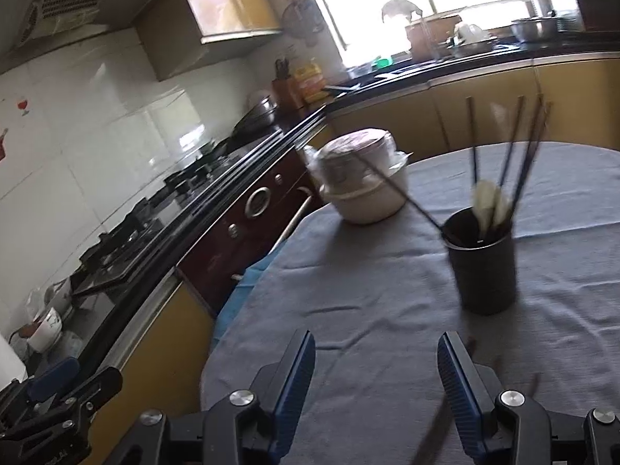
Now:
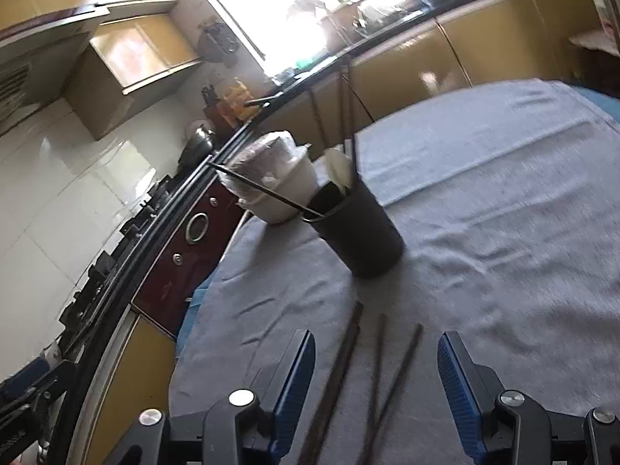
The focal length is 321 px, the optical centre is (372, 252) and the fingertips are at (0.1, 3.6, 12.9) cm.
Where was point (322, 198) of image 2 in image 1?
[459, 222]
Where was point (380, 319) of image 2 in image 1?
[495, 361]
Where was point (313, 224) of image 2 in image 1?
[455, 250]
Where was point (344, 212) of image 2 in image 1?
[493, 248]
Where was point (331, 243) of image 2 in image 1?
[458, 271]
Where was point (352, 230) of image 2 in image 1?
[489, 266]
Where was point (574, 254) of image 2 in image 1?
out of view
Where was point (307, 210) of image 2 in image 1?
[450, 234]
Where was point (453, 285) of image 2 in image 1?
[568, 341]
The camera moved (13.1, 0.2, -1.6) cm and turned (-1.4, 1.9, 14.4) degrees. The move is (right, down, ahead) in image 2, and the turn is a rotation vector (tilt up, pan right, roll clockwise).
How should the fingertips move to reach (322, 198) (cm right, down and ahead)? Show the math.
Match in image 1: (459, 222)
Lens distortion: small
Corrected for the turn = (459, 222) rotated by (1.4, -1.9, -14.4) degrees = (437, 195)
Disparity in x = 437 − 322 = 115 px
Pixels from centre = 437 − 372 = 65 px
Depth = (focal length × move right − pixels from centre × move ahead) / disparity = (321 × 13.1 − 65 × (-1.6)) / 115 = (4205.1 − (-104)) / 115 = 4309.1 / 115 = 37.5 cm
Right of the camera ≈ -6.0 cm
Down from the camera ≈ -6.5 cm
Offset = (right, down, depth) − fingertips = (-6.0, -6.5, 37.5) − (0.1, 3.6, 12.9) = (-6.1, -10.1, 24.6) cm
Is that point where the fingertips would close? no
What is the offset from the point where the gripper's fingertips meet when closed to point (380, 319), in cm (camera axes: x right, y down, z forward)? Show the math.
Match in image 1: (495, 361)
Lens distortion: too large to triangulate
Depth ≈ 32.2 cm
Right of the camera = (x − centre x) × depth / focal length = (380 − 372) × 32.2 / 321 = 0.8 cm
Down from the camera = (y − centre y) × depth / focal length = (319 − 252) × 32.2 / 321 = 6.7 cm
Offset = (right, down, depth) − fingertips = (0.8, 6.7, 32.2) − (0.1, 3.6, 12.9) = (0.7, 3.1, 19.3) cm
Is that point where the fingertips would close? no
